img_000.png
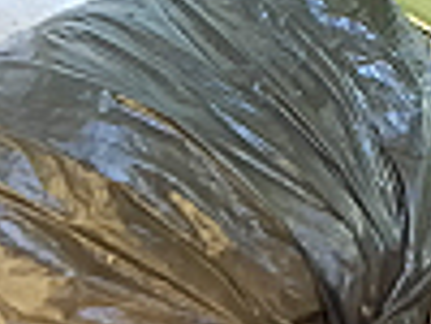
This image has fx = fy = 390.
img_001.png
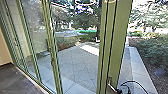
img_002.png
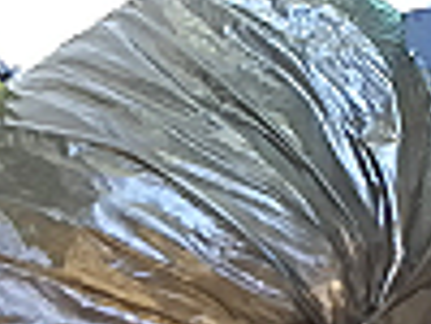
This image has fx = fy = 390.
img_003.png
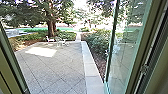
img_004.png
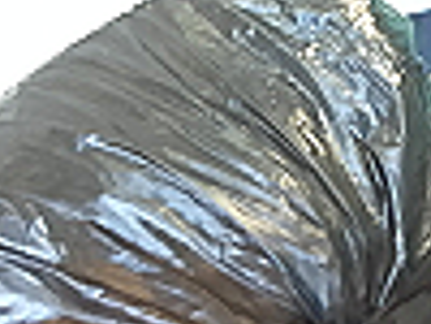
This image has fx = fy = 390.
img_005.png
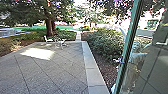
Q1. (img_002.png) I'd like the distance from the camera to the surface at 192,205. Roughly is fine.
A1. roughly 122mm

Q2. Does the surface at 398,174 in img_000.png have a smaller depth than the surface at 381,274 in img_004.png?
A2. no

